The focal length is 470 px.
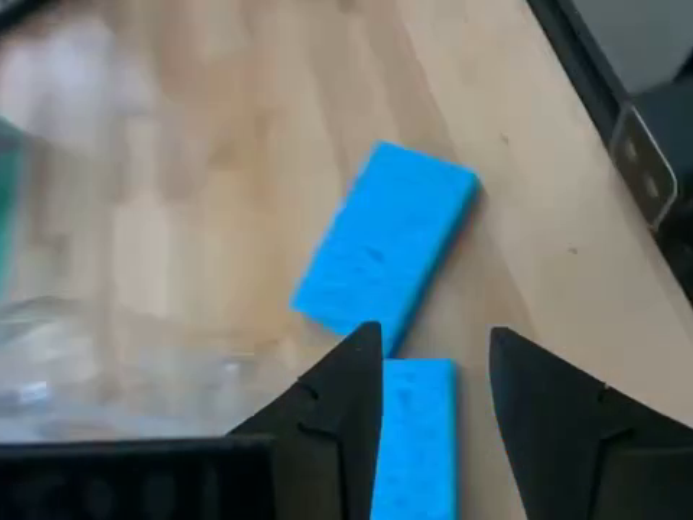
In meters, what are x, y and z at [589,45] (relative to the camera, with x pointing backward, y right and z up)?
(-0.242, 0.133, 0.118)

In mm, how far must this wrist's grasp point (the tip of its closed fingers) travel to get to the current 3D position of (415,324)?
133

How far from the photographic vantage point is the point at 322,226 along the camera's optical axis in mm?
278

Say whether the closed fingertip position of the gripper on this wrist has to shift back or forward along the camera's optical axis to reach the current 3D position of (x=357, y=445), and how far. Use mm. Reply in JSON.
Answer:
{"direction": "back", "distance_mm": 32}

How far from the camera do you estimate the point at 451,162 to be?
25.7 cm

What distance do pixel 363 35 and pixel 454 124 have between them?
98mm

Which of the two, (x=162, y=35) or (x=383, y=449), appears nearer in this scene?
(x=383, y=449)

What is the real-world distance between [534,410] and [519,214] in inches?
6.93

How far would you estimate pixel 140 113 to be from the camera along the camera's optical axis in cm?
37.3

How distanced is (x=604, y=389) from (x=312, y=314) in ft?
0.62

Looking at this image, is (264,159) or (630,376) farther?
(264,159)

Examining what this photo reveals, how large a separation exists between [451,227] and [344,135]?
9.7cm

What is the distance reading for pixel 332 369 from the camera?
0.08 meters

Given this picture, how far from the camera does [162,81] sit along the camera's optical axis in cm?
37.5

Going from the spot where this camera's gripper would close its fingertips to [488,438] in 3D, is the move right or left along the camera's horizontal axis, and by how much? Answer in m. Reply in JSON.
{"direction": "right", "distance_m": 0.044}

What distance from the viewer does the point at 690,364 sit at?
0.602 feet

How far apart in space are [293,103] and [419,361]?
0.19 metres

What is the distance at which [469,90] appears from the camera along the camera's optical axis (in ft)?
0.87

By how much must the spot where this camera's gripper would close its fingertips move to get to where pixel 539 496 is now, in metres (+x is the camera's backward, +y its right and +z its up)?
(0.033, 0.010, -0.019)

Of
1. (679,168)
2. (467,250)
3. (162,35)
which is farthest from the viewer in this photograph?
(162,35)

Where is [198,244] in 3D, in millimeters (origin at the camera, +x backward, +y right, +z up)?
(-311, -94, 10)

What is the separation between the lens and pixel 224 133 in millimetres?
332

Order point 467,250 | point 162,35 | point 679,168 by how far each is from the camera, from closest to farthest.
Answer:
point 679,168 < point 467,250 < point 162,35

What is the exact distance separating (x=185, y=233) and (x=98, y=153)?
122mm

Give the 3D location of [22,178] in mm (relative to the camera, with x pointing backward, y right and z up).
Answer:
(-408, -262, 66)

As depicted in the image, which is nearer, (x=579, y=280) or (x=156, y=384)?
(x=579, y=280)

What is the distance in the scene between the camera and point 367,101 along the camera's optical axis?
29.1 centimetres
